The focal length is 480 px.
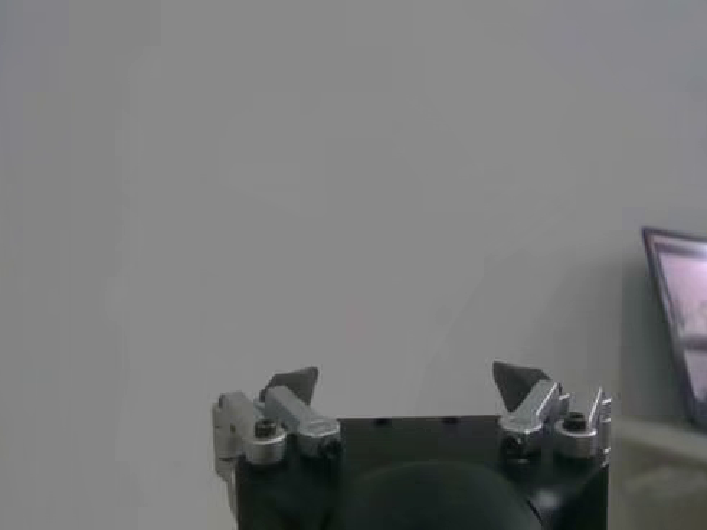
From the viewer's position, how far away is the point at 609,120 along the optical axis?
0.69 meters

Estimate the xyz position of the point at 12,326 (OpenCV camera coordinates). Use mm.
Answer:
(-354, 64, 521)

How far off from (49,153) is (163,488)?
0.39m

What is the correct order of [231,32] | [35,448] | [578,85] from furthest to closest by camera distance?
[578,85] > [231,32] > [35,448]

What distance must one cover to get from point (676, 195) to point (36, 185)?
2.810ft

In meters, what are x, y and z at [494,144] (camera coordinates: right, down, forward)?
(0.198, -0.168, 0.650)

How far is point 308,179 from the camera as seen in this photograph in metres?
0.60

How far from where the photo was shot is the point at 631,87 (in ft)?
2.32

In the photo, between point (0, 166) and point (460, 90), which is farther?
point (460, 90)

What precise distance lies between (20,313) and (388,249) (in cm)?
40.5

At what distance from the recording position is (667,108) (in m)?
0.71

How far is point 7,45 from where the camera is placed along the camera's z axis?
0.56 metres

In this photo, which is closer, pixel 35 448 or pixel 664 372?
pixel 35 448

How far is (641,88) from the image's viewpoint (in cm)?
70.9

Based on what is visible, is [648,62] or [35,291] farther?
[648,62]

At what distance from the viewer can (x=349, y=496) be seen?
0.12m

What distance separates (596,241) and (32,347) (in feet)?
2.33

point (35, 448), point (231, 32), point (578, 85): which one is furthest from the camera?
point (578, 85)

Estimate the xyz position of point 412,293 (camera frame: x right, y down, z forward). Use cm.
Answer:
(7.6, 3.6, 59.9)

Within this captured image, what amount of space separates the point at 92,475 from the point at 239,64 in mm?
491

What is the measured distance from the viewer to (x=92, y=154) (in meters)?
0.56

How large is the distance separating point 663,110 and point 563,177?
0.23 metres

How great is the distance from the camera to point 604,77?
2.290 ft
